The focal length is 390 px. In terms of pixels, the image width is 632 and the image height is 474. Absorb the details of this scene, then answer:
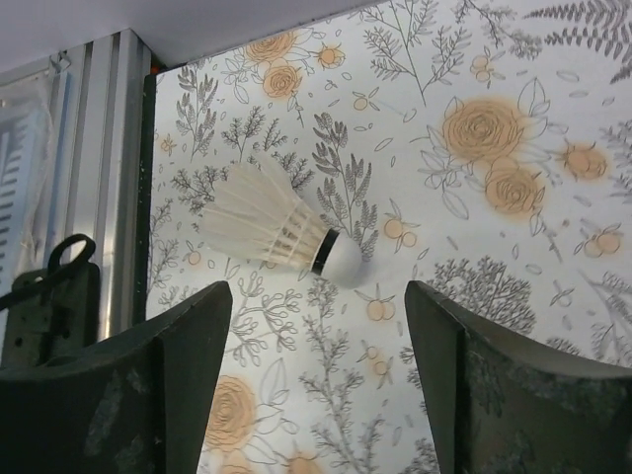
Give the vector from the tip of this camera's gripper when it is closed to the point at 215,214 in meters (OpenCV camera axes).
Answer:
(-0.050, -0.033, 0.044)

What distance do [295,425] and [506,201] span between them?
16.6cm

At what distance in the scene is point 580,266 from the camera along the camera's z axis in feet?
0.63

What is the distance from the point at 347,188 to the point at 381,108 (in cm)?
5.8

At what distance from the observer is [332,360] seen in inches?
8.30

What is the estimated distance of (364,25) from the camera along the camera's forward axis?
0.888ft

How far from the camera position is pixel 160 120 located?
0.30 m

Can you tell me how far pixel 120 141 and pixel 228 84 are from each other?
9.7 cm

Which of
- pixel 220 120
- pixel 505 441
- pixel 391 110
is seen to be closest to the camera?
pixel 505 441

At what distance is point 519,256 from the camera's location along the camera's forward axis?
20.0cm

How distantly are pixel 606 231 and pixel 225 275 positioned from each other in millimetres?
211

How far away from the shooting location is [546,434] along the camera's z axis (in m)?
0.06

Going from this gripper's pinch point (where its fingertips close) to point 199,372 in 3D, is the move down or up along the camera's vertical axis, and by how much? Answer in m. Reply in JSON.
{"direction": "down", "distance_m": 0.019}

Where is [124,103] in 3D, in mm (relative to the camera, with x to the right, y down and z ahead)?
(-160, -113, 314)

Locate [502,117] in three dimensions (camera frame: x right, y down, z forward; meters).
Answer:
(0.106, -0.073, 0.224)

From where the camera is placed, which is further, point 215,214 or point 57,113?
point 57,113

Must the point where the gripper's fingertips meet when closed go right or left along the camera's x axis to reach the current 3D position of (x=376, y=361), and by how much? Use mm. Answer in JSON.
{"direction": "right", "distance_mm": 32}

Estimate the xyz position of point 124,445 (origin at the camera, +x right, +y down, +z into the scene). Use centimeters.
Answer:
(-3.7, 3.9, 7.2)

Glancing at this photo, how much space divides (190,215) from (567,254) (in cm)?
22.7

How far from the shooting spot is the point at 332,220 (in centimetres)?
23.4

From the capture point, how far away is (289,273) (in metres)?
0.23

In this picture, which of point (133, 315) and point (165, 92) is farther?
point (165, 92)

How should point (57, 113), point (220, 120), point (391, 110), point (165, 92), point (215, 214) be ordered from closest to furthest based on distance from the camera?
point (215, 214) < point (391, 110) < point (220, 120) < point (165, 92) < point (57, 113)

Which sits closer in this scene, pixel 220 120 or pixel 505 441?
pixel 505 441

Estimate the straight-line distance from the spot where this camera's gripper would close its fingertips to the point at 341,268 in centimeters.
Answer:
5.6

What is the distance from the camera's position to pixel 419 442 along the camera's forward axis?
0.618 feet

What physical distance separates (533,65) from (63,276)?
1.073ft
